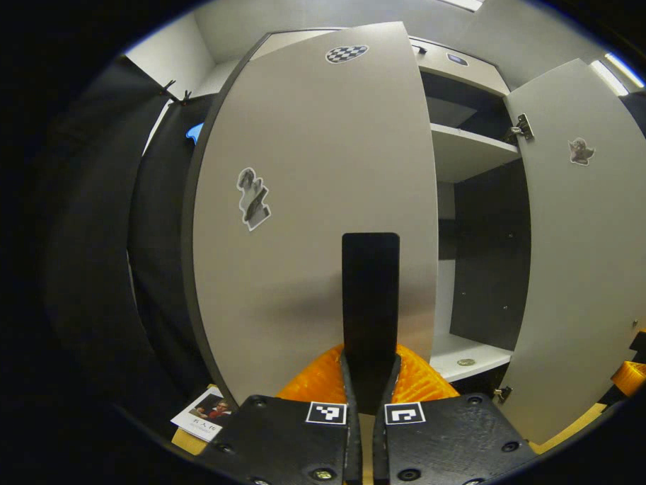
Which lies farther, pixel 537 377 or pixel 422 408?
pixel 537 377

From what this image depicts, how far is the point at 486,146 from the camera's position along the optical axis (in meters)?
0.262

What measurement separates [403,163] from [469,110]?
353 millimetres

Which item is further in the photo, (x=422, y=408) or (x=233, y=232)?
(x=233, y=232)

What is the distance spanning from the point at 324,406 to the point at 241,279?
180mm

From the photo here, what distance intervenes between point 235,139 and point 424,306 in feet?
0.974

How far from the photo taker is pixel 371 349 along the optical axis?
11.5cm

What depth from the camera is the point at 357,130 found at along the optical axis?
215mm

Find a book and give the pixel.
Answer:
(203,414)

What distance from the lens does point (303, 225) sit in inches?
8.65

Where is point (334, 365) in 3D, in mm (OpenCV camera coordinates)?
(3, 80, 113)

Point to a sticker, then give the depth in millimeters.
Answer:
[252,198], 222 millimeters

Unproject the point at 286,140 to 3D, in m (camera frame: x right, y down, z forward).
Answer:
(-0.044, -0.123, 0.221)

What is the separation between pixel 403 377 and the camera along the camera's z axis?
8.9cm

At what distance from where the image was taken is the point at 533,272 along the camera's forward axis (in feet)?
0.806

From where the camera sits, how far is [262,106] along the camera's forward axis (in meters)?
0.225

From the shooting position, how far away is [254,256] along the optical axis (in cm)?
22.4

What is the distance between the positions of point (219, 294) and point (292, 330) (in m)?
0.090

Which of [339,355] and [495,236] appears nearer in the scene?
[339,355]
